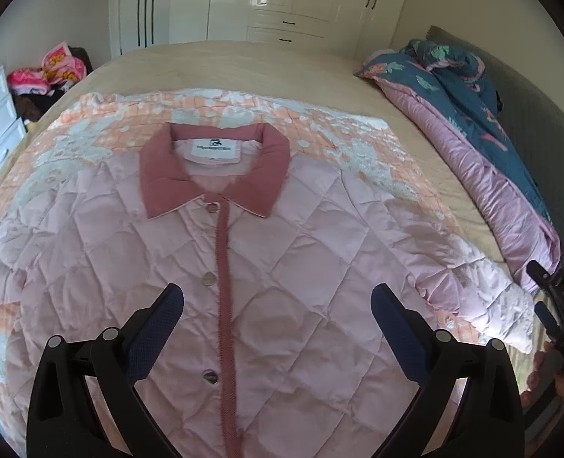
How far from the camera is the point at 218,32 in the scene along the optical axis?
1.568 metres

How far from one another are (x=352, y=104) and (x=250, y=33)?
1.896 m

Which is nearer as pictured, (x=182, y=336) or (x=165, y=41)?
(x=182, y=336)

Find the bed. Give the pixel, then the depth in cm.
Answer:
[260, 61], 79.0 cm

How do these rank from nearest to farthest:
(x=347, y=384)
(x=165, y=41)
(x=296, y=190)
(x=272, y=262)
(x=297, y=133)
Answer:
(x=347, y=384) < (x=272, y=262) < (x=296, y=190) < (x=297, y=133) < (x=165, y=41)

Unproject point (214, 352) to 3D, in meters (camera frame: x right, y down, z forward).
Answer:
(-0.061, 0.113, 0.182)

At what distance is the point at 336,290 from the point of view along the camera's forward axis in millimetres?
240

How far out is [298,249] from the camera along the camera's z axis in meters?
0.263

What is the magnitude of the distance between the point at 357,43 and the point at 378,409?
9.267 ft

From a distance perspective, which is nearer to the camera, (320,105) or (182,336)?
(182,336)

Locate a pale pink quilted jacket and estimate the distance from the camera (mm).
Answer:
(276, 269), 245 mm

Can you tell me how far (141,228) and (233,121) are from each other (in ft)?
0.992

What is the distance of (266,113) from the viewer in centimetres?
46.2

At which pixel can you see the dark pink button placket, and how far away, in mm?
[225, 292], 220 mm

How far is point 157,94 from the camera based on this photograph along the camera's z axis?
43.6 centimetres

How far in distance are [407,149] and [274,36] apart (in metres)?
2.107

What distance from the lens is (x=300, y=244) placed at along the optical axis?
267 mm

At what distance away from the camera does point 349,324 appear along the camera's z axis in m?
0.218

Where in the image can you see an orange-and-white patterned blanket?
(237, 109)

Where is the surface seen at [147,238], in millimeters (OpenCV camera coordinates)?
(-155, 12, 233)

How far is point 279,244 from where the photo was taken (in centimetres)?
26.4
